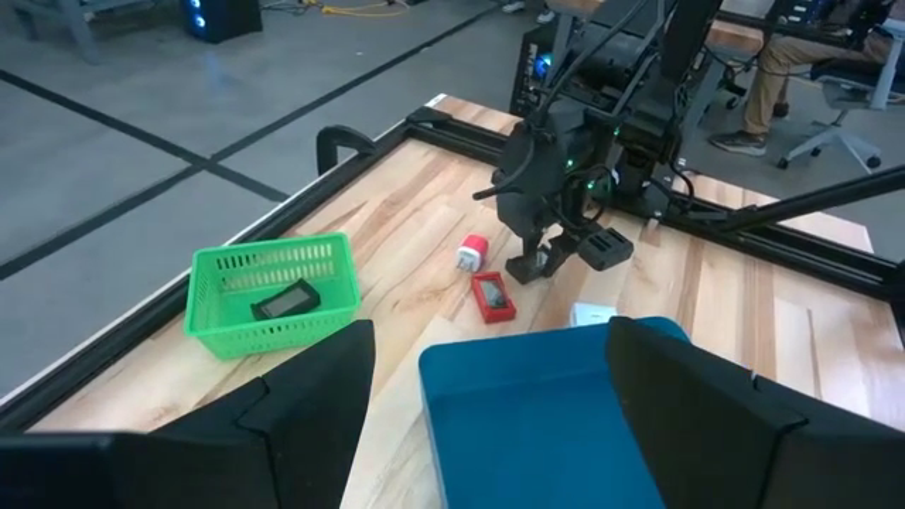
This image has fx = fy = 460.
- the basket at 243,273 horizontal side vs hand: left
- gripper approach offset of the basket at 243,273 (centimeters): 35.8
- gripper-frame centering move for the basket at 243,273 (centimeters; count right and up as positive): (-23.9, -12.7)
